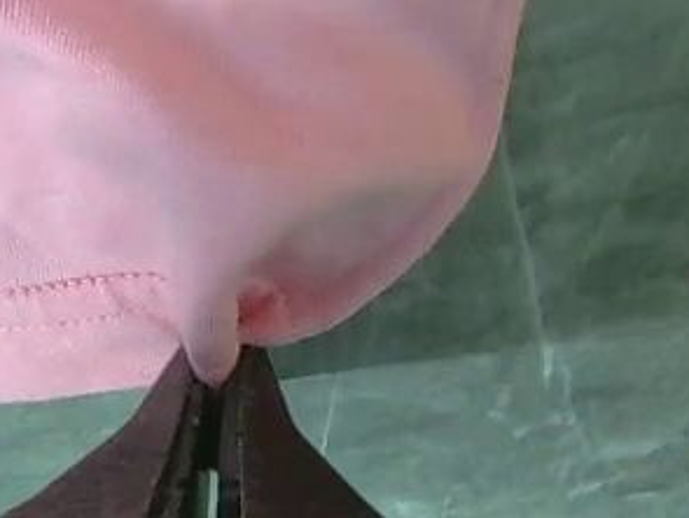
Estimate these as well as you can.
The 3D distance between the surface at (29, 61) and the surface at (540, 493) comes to 119 mm.
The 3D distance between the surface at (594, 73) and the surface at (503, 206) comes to 22 mm.
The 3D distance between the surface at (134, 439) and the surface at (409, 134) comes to 51 mm.
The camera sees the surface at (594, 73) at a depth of 119 mm.
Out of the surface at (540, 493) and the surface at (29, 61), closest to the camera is the surface at (29, 61).
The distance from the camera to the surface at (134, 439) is 100 mm.
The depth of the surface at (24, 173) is 124 mm.
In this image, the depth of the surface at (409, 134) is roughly 119 mm.
